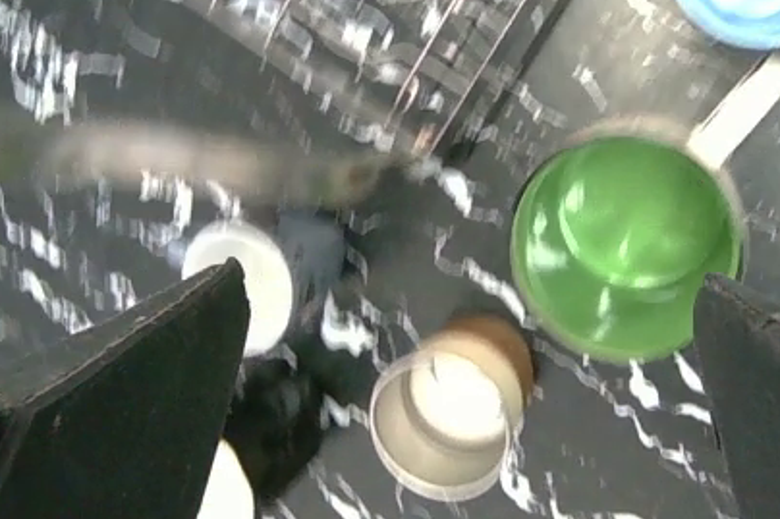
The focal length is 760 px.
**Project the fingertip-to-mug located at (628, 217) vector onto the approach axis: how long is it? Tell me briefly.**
5.3 inches more.

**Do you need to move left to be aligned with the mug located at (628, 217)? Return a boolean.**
false

